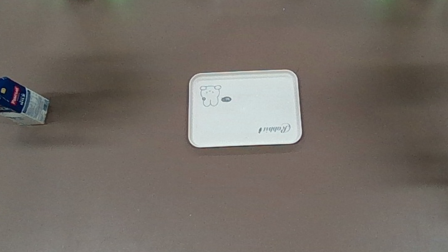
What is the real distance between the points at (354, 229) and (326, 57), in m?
0.485
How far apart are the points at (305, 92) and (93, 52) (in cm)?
63.1
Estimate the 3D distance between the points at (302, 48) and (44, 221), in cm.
83.6
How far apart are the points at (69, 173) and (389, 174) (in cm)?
83.8
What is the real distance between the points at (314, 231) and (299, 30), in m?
0.583
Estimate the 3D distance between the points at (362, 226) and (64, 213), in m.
0.756
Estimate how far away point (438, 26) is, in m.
1.222
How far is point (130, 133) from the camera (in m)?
1.126
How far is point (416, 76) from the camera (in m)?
1.169
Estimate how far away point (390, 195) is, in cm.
104.8
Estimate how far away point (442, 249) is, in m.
1.003
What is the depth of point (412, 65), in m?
1.179
